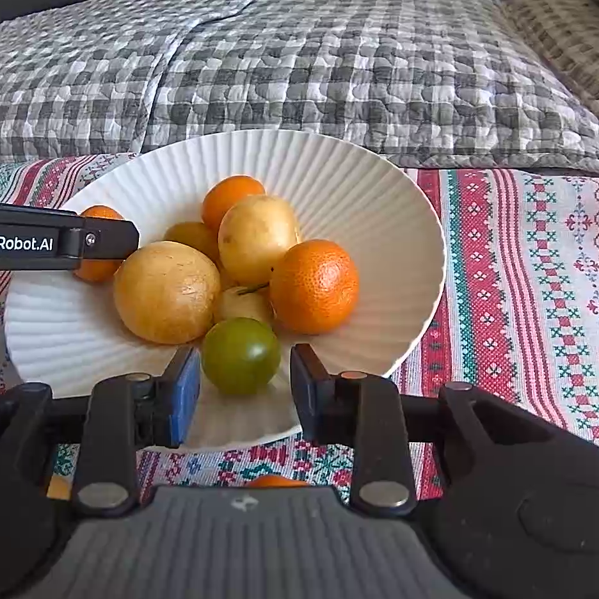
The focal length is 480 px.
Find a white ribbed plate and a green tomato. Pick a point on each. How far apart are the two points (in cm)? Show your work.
White ribbed plate: at (66, 337), depth ≈ 20.7 cm
Green tomato: at (240, 354), depth ≈ 15.0 cm
Gap in the image plane ≈ 8.1 cm
Depth gap = 20.7 − 15.0 = 5.7 cm
Straight-line distance = √(gap in the image plane² + depth gap²) = √(8.1² + 5.7²) = 9.9 cm
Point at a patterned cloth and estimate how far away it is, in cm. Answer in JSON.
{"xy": [567, 311], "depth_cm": 19.3}
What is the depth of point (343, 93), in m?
0.318
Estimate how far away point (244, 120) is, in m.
0.341
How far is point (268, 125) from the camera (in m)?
0.333
